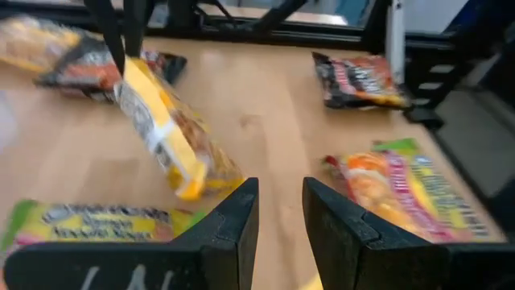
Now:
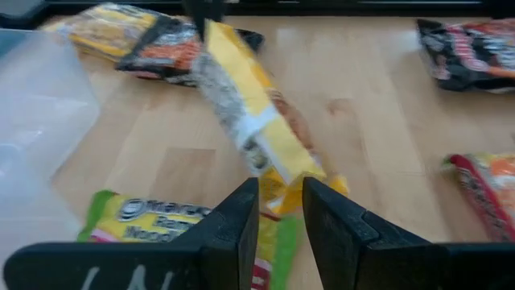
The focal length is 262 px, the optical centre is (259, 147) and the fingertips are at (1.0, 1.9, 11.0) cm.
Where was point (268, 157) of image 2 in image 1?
[170, 157]
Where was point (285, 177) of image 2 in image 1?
[183, 174]
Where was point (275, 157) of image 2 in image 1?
[175, 156]
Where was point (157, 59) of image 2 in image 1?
[81, 77]
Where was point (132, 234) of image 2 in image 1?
[58, 234]
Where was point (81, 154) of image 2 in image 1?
out of view
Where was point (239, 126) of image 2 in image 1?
[150, 135]
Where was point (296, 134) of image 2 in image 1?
[188, 138]
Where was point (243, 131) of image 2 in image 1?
[153, 140]
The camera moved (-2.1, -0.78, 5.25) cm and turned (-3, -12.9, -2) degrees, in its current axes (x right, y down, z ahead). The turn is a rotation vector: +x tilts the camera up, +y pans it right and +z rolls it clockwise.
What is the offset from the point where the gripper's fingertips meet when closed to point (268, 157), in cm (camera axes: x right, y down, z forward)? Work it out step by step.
Match in image 1: (170, 157)
Lens distortion: small
Without the rotation = (170, 157) rotated by (3, 12.9, 2) degrees = (232, 141)
Disparity in x = 232 - 268 = -36 px
Pixels from centre = 232 - 259 = -27 px
Depth = (focal length * move right - pixels from centre * move ahead) / disparity = (262 * (-2.1) - (-27) * 5.25) / (-36) = (-550.2 - (-141.75)) / (-36) = -408.45 / (-36) = 11.3 cm
Right of the camera = (x - centre x) * depth / focal length = (268 - 259) * 11.3 / 262 = 0.4 cm
Down from the camera = (y - centre y) * depth / focal length = (157 - 147) * 11.3 / 262 = 0.4 cm
From the fingertips = (right, down, depth) - fingertips = (0.4, 0.4, 11.3) - (1.0, 1.9, 11.0) = (-0.6, -1.5, 0.3) cm
Between the fingers? maybe
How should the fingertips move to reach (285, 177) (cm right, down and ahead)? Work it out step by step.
Match in image 1: (183, 174)
Lens distortion: small
Without the rotation = (183, 174) rotated by (3, 12.9, 2) degrees = (244, 158)
Disparity in x = 244 - 285 = -41 px
Pixels from centre = 244 - 259 = -15 px
Depth = (focal length * move right - pixels from centre * move ahead) / disparity = (262 * (-2.1) - (-15) * 5.25) / (-41) = (-550.2 - (-78.75)) / (-41) = -471.45 / (-41) = 11.5 cm
Right of the camera = (x - centre x) * depth / focal length = (285 - 259) * 11.5 / 262 = 1.1 cm
Down from the camera = (y - centre y) * depth / focal length = (177 - 147) * 11.5 / 262 = 1.3 cm
From the fingertips = (right, down, depth) - fingertips = (1.1, 1.3, 11.5) - (1.0, 1.9, 11.0) = (0.1, -0.6, 0.5) cm
Between the fingers? maybe
